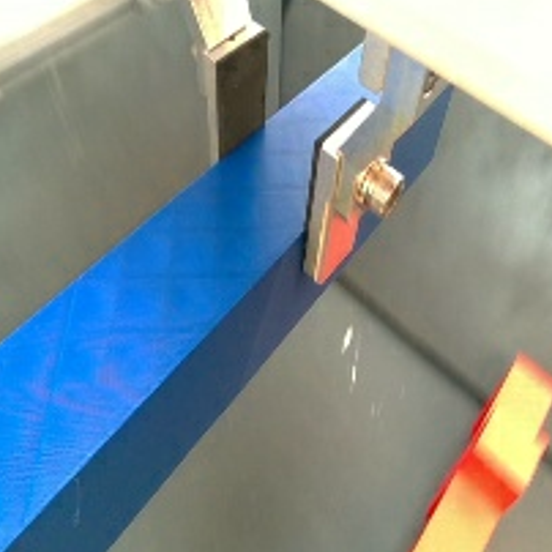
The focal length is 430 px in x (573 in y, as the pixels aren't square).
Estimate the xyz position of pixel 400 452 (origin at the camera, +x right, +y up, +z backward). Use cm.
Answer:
(10.1, -10.8, -35.2)

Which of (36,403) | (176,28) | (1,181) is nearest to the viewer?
(36,403)

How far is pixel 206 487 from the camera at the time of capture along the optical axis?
0.332 meters

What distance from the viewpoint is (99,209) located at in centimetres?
35.3

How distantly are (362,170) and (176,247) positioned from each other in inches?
2.41

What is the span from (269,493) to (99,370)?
246 mm

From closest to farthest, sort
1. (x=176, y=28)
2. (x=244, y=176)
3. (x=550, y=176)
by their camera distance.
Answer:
(x=244, y=176) → (x=550, y=176) → (x=176, y=28)

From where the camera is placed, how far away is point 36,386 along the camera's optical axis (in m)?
0.111

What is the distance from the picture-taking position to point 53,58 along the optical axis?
0.332m

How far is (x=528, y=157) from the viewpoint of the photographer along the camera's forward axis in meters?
0.348

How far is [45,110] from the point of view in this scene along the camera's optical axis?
0.328 meters

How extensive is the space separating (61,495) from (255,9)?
1.387 ft

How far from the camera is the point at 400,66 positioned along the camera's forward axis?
0.390 ft

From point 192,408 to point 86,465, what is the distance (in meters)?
0.038

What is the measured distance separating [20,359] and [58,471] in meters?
0.030

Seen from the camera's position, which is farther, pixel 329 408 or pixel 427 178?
pixel 427 178

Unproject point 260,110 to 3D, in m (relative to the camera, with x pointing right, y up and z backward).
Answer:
(-0.006, 0.049, -0.170)

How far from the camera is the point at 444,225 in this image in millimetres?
392

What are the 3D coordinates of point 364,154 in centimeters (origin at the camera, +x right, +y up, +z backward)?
(2.6, 2.7, -12.9)

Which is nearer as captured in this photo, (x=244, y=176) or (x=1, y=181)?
(x=244, y=176)

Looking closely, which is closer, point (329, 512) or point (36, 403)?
point (36, 403)

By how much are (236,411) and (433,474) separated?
0.164 meters

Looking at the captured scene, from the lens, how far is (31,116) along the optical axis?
0.323 m
